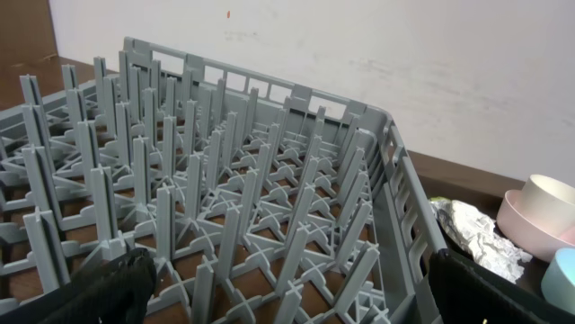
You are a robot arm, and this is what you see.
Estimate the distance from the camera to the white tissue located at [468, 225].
approximately 37.9 centimeters
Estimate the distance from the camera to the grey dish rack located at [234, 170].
approximately 40.5 centimeters
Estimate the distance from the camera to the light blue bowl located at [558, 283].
approximately 31.4 centimeters
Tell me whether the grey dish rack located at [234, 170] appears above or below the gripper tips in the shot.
above
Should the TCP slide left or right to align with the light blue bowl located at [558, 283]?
right
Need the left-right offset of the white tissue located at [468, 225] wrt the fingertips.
23.4 centimeters right
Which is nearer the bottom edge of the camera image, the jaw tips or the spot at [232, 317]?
the spot at [232, 317]
